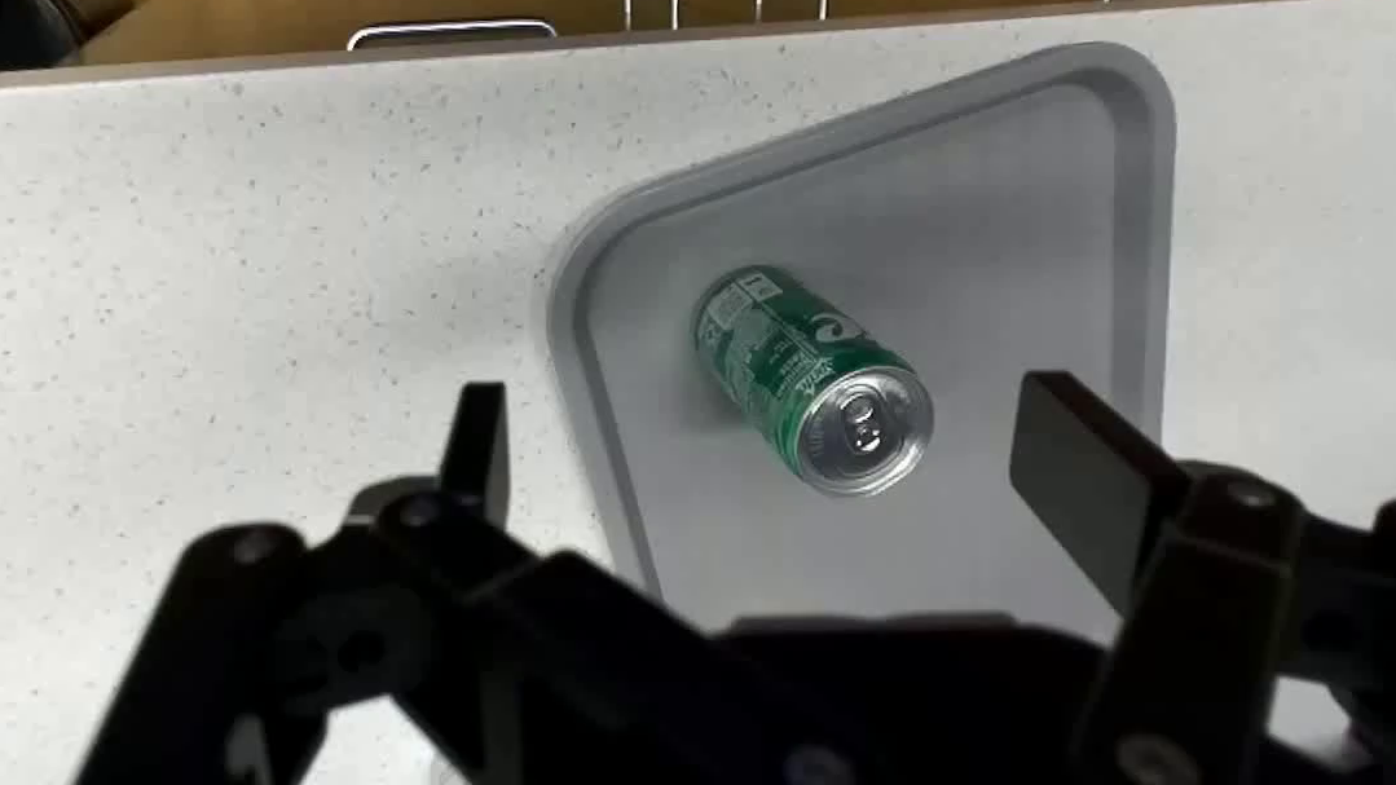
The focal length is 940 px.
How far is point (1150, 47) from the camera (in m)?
0.428
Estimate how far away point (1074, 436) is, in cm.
13.9
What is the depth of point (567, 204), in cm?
38.7
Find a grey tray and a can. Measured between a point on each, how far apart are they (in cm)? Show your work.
Grey tray: at (964, 207), depth ≈ 43.7 cm
Can: at (826, 388), depth ≈ 32.4 cm
Offset in the image plane ≈ 11.9 cm
Depth offset = 43.7 - 32.4 = 11.3 cm
Total distance = sqrt(offset in the image plane^2 + depth offset^2) = sqrt(11.9^2 + 11.3^2) = 16.4 cm
